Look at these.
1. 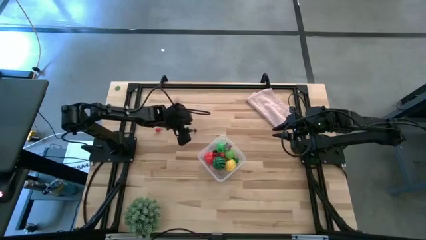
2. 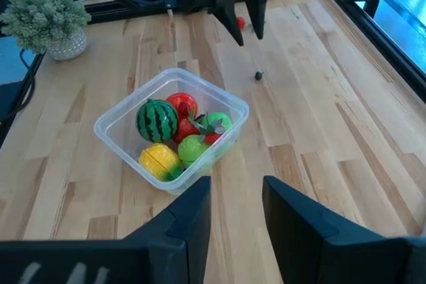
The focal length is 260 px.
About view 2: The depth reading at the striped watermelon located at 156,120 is 368 millimetres.
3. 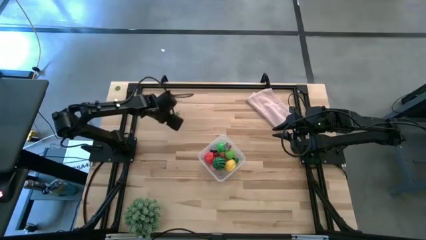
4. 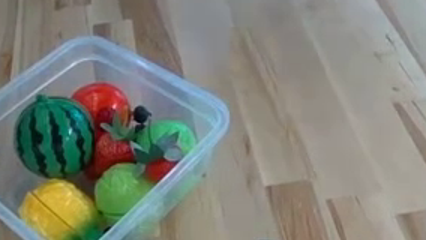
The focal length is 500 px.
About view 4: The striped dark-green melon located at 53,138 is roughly 58 millimetres across.
